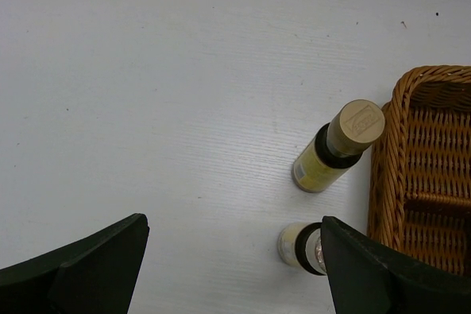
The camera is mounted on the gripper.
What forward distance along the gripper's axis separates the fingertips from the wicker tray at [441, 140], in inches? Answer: 6.6 in.
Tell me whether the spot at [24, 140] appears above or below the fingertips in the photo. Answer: Above.
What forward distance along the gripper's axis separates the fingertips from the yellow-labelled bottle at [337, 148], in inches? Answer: 2.6 in.
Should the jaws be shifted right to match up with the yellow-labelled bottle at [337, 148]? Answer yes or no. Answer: Yes.
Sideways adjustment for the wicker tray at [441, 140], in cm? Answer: 21.5 cm right.
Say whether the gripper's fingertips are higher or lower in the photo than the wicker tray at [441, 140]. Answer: Lower.
